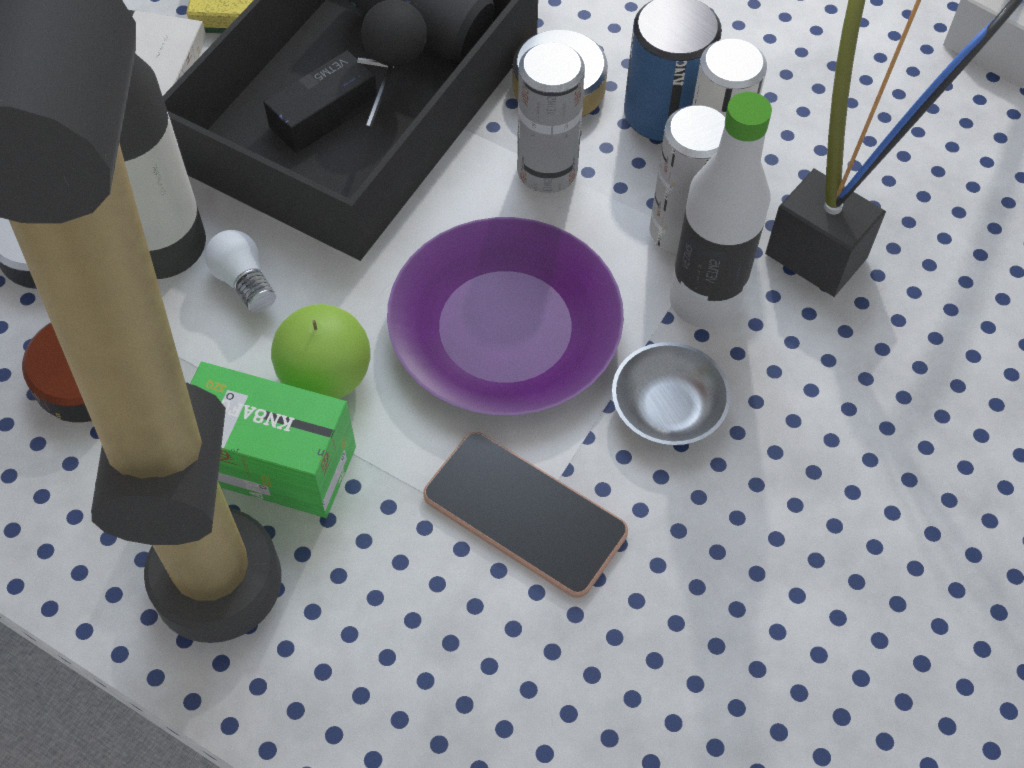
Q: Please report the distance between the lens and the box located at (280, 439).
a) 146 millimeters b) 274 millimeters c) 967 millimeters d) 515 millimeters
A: c
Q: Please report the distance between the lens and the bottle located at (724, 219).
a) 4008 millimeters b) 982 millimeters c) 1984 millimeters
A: b
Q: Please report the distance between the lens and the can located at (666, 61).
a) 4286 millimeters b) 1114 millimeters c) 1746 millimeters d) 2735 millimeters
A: b
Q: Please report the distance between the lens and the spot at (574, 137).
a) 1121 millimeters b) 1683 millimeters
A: a
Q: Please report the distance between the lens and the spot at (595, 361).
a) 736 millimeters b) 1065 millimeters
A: b
